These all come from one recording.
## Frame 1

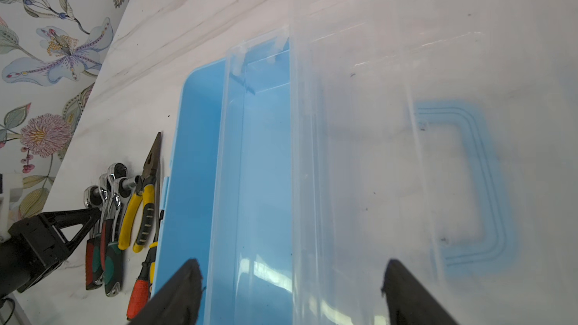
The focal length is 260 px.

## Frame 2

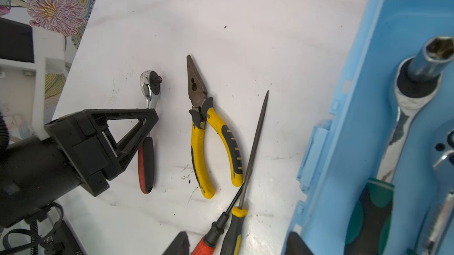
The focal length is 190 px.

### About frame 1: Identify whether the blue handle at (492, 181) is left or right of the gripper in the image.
right

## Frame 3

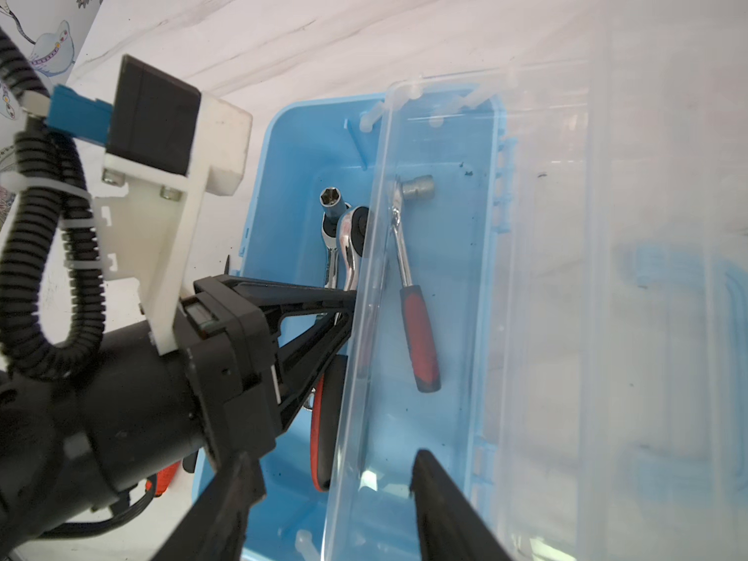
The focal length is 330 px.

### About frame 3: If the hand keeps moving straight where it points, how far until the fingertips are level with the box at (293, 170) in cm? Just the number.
21.7

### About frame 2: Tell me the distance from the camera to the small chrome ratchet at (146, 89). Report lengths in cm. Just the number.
25.0

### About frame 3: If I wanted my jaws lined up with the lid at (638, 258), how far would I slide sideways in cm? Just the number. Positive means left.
-19.4

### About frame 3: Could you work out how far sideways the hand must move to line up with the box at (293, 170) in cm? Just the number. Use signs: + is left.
2.5

